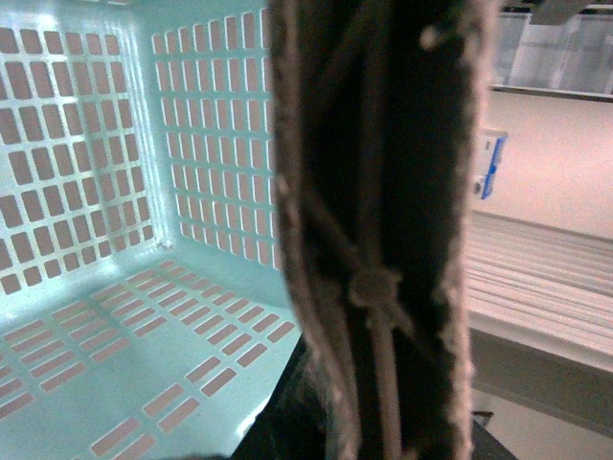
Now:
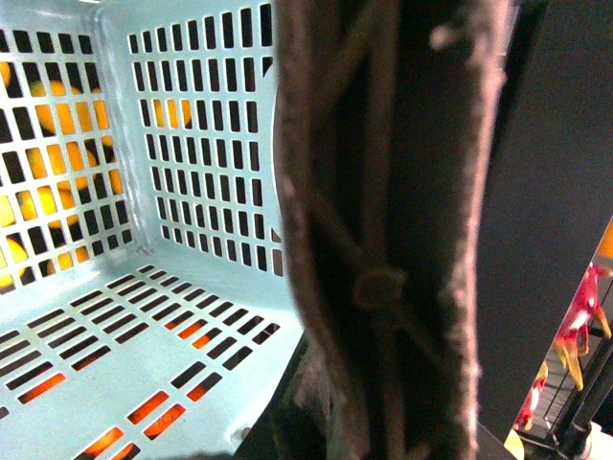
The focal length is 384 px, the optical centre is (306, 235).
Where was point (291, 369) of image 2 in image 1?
on the gripper
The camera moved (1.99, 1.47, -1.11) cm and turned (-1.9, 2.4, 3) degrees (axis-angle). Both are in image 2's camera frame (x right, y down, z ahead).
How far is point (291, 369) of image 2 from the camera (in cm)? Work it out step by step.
Same point in image 1: it moves with the camera, so can't triangulate
Depth ≈ 8.7 cm
